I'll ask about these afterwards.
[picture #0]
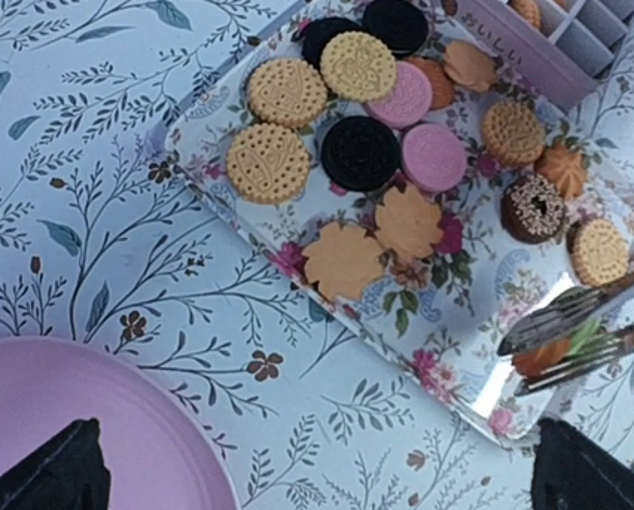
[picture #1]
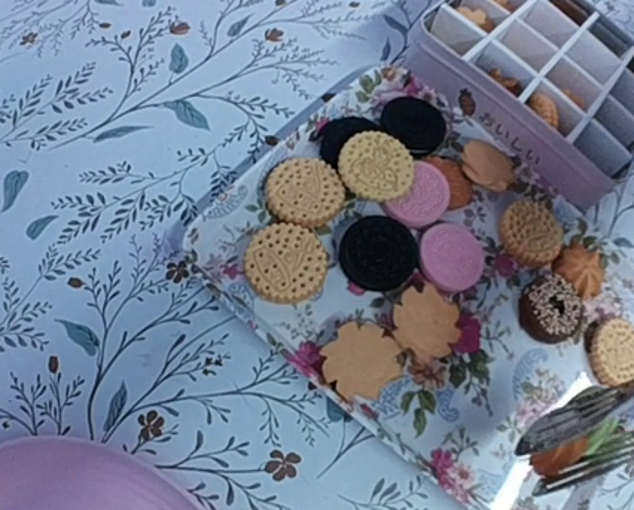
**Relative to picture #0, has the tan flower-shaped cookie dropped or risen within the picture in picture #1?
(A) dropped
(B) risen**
(A) dropped

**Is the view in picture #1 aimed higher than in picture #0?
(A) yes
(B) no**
(A) yes

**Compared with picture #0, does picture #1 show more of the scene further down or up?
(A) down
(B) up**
(B) up

